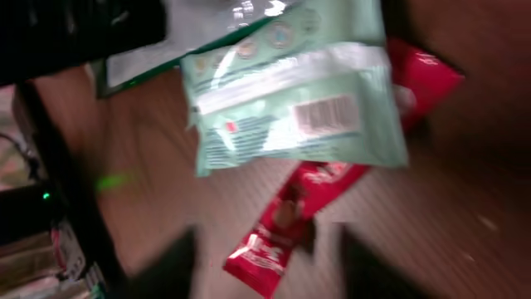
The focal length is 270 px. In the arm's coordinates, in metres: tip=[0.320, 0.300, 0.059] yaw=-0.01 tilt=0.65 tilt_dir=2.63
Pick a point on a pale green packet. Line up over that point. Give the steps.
Pale green packet: pixel (290, 90)
Going straight down, the gripper lands at: (324, 201)
Gap right in the picture ≈ -0.011 m
Gap up in the picture ≈ 0.057 m
Picture right, in the arm's axes = (cos(yaw), sin(yaw)) = (cos(-0.01), sin(-0.01)) = (1.000, -0.010)
Picture up, in the arm's axes = (-sin(yaw), cos(yaw)) = (0.010, 1.000)
Move = gap right × picture right + gap up × picture up = -0.011 × (1.000, -0.010) + 0.057 × (0.010, 1.000) = (-0.010, 0.057) m
Target = tip + move = (0.320, 0.300) + (-0.010, 0.057) = (0.310, 0.357) m
Distance to move = √((-0.010)² + 0.057²) = 0.058 m
Lined up before moving (within 0.02 m)? 0.058 ≥ 0.02, so no
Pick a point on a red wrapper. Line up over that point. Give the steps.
Red wrapper: pixel (425, 79)
Going straight down, the gripper lands at: (324, 201)
Gap right in the picture ≈ 0.042 m
Gap up in the picture ≈ 0.061 m
Picture right, in the arm's axes = (cos(yaw), sin(yaw)) = (cos(-0.01), sin(-0.01)) = (1.000, -0.010)
Picture up, in the arm's axes = (-sin(yaw), cos(yaw)) = (0.010, 1.000)
Move = gap right × picture right + gap up × picture up = 0.042 × (1.000, -0.010) + 0.061 × (0.010, 1.000) = (0.043, 0.061) m
Target = tip + move = (0.320, 0.300) + (0.043, 0.061) = (0.363, 0.361) m
Distance to move = √(0.043² + 0.061²) = 0.075 m
Lined up before moving (within 0.02 m)? 0.075 ≥ 0.02, so no
